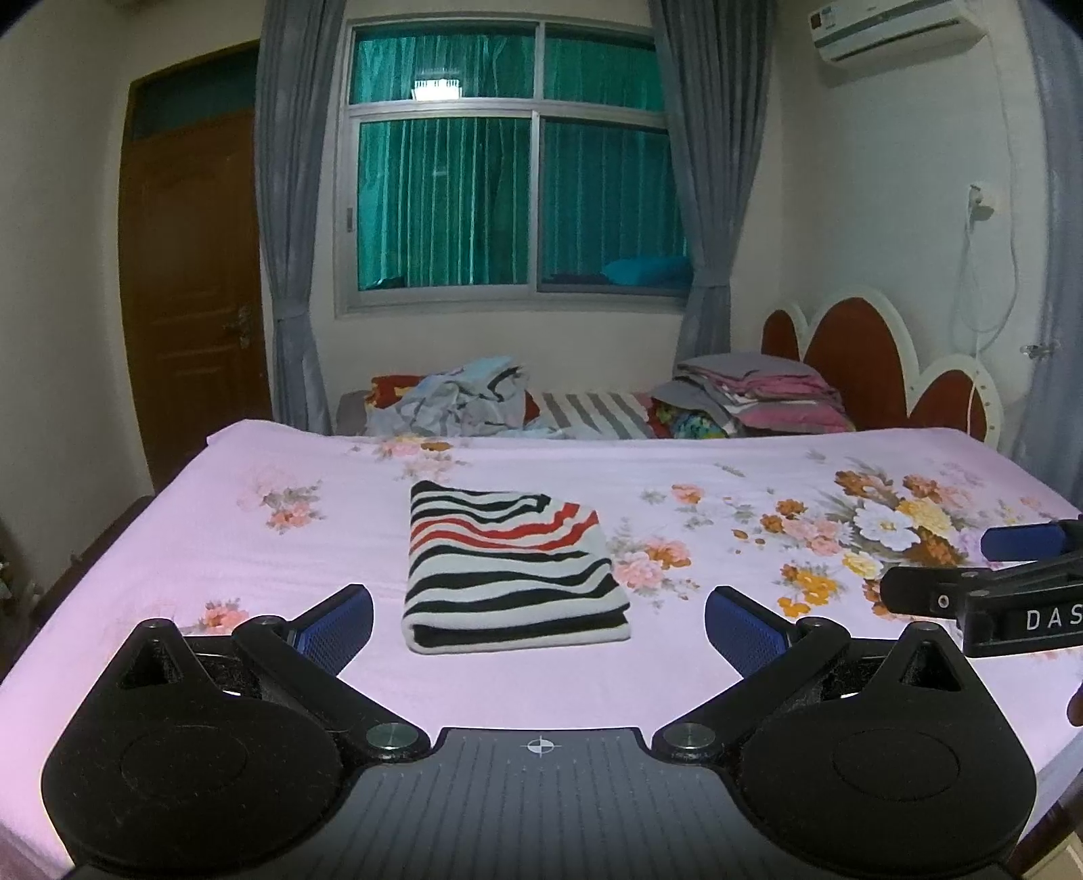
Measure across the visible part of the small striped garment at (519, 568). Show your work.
Physical size ≈ 21.7 cm
Opposite edges: (408, 568), (612, 568)
Size in the image = 612 − 408 = 204 px
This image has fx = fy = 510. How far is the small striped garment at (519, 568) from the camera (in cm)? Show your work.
Distance = focal length × physical size / size in the image = 510 × 21.7 / 204 = 54.2 cm
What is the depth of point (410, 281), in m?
2.130
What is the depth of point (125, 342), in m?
1.851
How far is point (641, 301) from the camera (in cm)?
226.4
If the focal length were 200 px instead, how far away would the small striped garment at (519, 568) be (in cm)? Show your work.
Distance = focal length × physical size / size in the image = 200 × 21.7 / 204 = 21.3 cm
